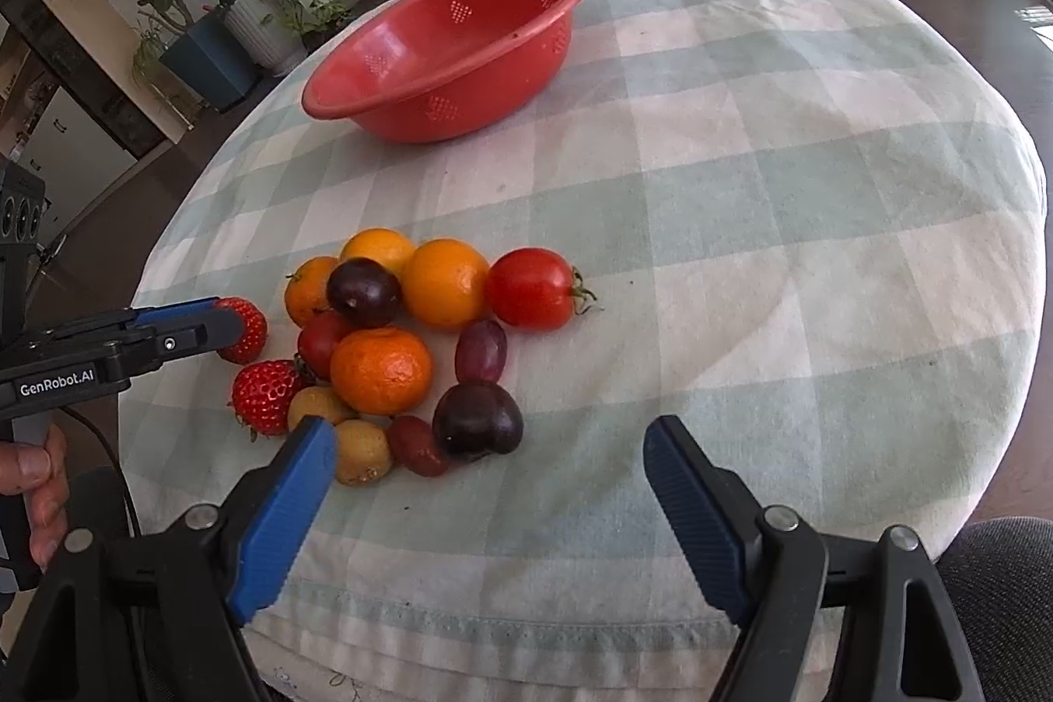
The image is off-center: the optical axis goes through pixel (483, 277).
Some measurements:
Q1. The camera defines the axes x right, y down, z forward. What's the position of the dark plum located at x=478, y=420 relative to it in inches?
A1. (-0.1, 1.6, 5.9)

